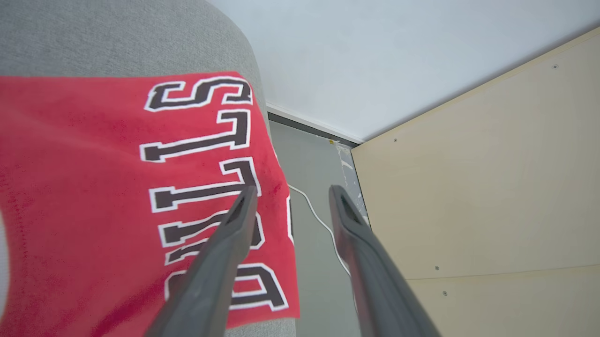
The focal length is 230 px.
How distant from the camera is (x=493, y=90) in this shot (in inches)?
24.27

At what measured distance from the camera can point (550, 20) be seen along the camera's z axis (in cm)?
45.6

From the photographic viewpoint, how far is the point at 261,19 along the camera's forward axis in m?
0.434

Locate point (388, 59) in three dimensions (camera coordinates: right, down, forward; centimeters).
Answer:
(21.0, -30.0, 54.4)

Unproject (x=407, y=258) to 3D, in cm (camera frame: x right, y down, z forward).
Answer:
(34.0, 23.5, 73.0)

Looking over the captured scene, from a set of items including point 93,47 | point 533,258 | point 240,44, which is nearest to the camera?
point 93,47

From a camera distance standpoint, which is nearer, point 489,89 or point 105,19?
point 105,19

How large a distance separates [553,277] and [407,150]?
49.4cm

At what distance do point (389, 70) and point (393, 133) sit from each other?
299mm

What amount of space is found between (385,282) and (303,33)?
0.530 meters

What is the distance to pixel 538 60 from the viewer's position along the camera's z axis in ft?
1.782

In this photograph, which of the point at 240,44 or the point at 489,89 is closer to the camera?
the point at 240,44

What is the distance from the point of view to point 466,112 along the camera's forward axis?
2.176 feet

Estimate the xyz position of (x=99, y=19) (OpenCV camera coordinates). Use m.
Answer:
(-0.162, -0.133, 0.175)

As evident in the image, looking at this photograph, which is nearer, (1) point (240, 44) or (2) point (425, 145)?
(1) point (240, 44)

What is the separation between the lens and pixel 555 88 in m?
0.521

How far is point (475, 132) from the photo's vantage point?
0.640m

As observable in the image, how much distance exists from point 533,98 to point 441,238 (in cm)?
42.5

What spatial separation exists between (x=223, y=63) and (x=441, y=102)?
2.319 feet

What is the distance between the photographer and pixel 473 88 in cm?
66.1

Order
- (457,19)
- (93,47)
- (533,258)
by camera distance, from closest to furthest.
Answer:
(93,47)
(457,19)
(533,258)

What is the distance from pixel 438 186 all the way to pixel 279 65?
0.570 meters

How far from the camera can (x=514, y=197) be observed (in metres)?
0.551
